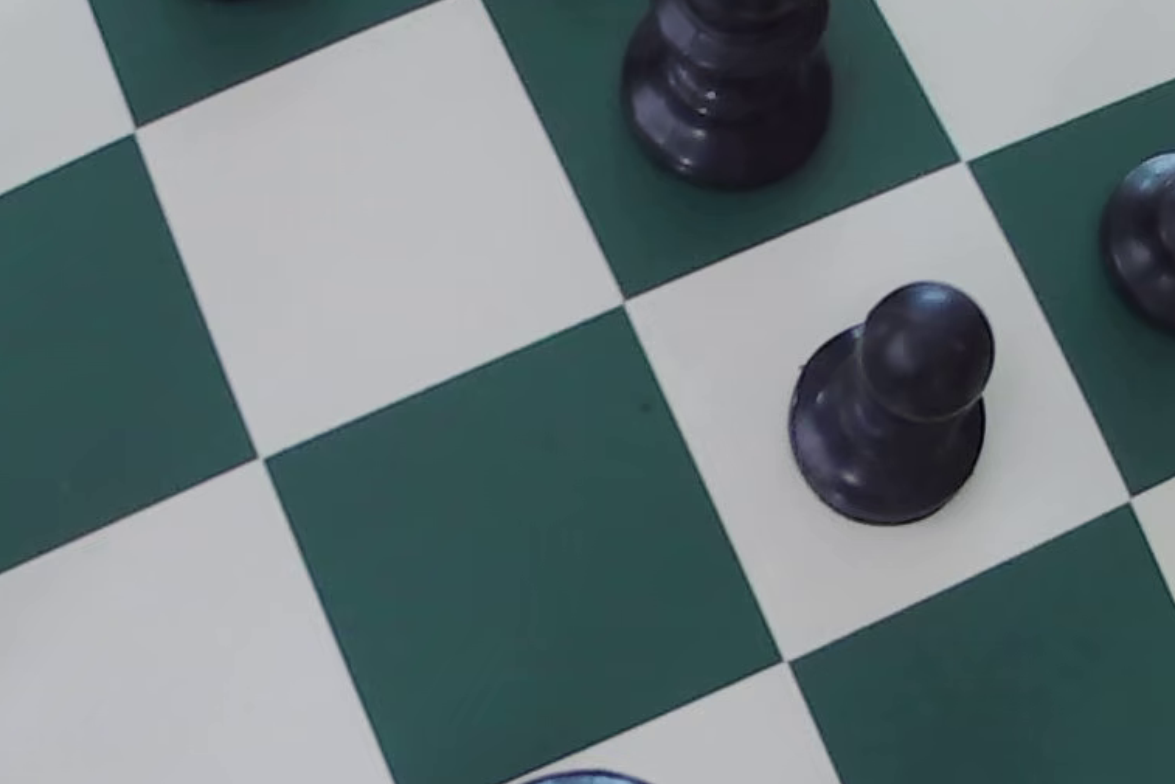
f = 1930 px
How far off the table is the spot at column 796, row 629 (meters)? 0.000
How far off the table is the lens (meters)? 0.177
